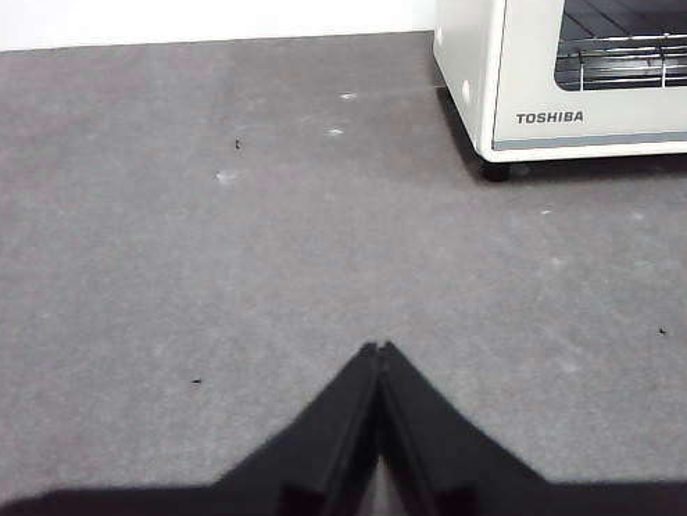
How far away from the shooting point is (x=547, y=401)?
0.268 m

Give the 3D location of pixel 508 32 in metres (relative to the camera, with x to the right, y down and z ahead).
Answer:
(0.093, -0.127, 0.346)

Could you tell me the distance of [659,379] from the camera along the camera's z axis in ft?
0.901

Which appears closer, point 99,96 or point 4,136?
point 4,136

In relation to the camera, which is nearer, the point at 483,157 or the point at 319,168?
the point at 483,157

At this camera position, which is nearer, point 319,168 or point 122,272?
point 122,272

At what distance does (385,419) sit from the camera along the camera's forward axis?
0.109 m

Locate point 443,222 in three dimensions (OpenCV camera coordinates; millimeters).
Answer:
(61, -22, 384)

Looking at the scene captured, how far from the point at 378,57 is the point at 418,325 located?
406 millimetres

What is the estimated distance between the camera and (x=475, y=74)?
0.390 metres

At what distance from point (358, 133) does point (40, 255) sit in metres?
0.240

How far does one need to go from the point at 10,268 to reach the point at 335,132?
0.805ft

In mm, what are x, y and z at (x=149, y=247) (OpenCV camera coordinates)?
(-113, -6, 374)

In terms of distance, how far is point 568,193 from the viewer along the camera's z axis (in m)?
0.405

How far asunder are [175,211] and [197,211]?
0.014 m

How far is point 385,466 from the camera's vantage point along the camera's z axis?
0.394ft

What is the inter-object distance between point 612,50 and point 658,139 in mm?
72

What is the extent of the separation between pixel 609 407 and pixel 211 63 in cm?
51.8

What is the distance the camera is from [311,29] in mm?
706

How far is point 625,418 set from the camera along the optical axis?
10.19 inches

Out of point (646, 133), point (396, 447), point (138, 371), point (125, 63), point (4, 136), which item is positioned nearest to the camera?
point (396, 447)

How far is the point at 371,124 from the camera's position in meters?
0.508

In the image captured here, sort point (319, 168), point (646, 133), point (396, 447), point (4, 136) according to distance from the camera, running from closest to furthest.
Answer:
point (396, 447), point (646, 133), point (319, 168), point (4, 136)
